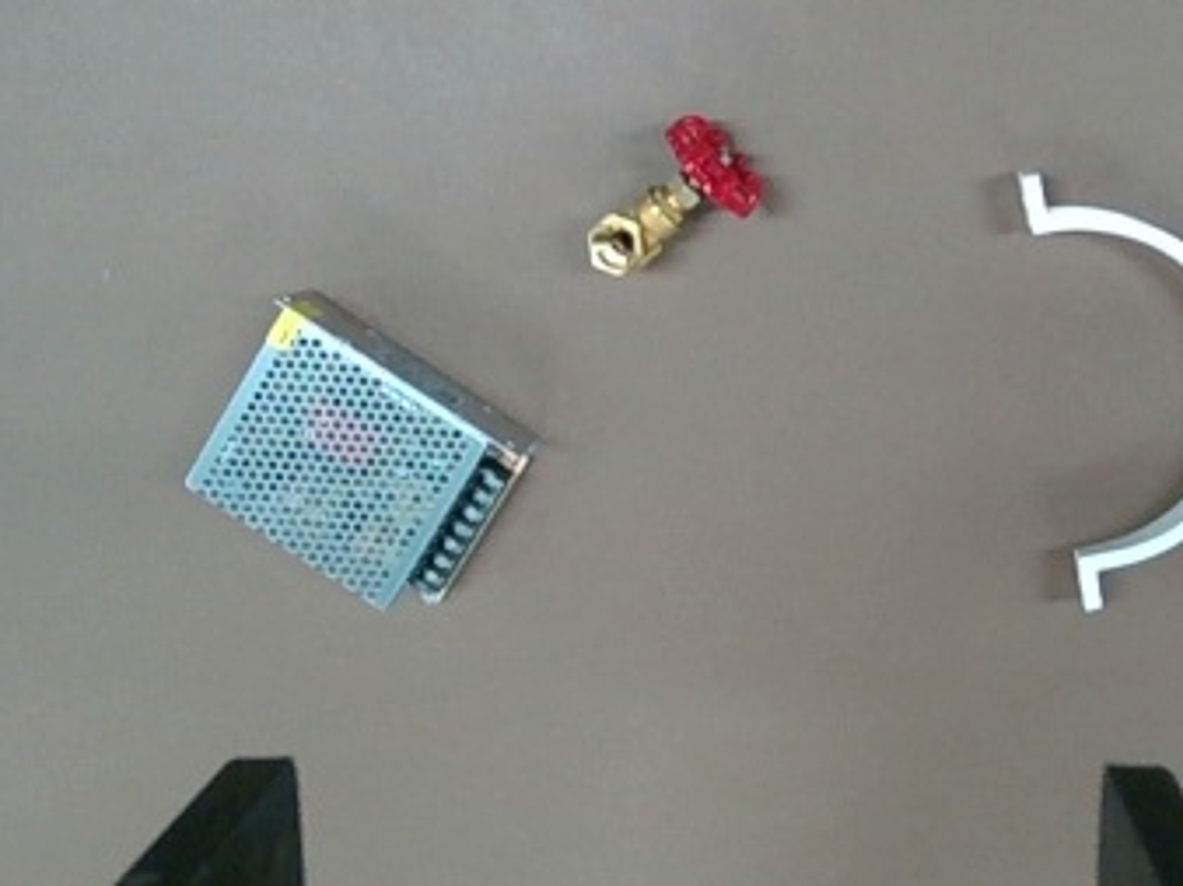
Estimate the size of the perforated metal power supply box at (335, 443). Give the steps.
Actual span ≈ 12.5 cm
Opposite edges: (242, 383), (477, 535)
Span in pixels = √((477 - 242)² + (535 - 383)²) = 280 px
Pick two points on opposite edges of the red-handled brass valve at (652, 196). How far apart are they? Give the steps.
Actual span ≈ 6.7 cm
Opposite edges: (600, 222), (738, 155)
Span in pixels = √((738 - 600)² + (222 - 155)²) = 153 px
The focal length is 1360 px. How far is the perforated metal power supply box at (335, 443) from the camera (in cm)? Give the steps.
Depth = focal length · actual span / span in pixels = 1360 · 12.5 / 280 = 60.7 cm
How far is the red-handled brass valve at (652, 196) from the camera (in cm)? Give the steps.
Depth = focal length · actual span / span in pixels = 1360 · 6.7 / 153 = 59.6 cm
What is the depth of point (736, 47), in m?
0.61
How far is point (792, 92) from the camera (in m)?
0.61
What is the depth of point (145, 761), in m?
0.68
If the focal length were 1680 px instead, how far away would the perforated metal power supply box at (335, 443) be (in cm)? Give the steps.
Depth = focal length · actual span / span in pixels = 1680 · 12.5 / 280 = 75.0 cm
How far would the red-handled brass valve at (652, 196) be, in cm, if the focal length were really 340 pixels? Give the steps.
Depth = focal length · actual span / span in pixels = 340 · 6.7 / 153 = 14.9 cm
